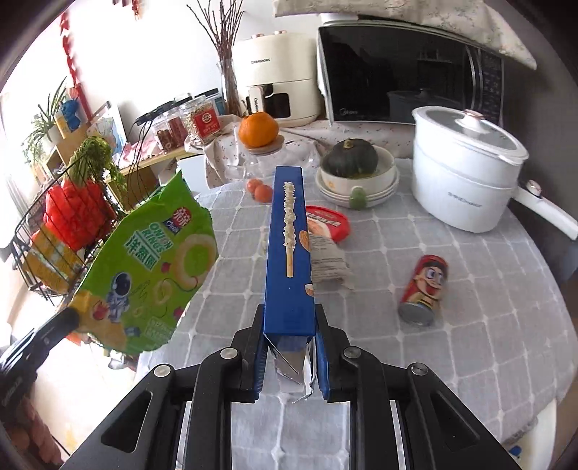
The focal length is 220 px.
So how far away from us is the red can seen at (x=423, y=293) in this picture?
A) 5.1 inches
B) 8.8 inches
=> B) 8.8 inches
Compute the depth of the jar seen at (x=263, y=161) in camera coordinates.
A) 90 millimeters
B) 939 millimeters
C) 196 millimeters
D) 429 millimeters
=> D) 429 millimeters
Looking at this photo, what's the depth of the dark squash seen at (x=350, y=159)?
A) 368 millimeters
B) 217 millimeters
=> A) 368 millimeters
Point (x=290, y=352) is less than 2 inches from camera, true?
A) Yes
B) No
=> B) No
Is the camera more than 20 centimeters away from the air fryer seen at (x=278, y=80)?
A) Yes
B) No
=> A) Yes
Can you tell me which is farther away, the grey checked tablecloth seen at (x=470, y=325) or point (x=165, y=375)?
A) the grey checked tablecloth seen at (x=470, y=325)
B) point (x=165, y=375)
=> A) the grey checked tablecloth seen at (x=470, y=325)
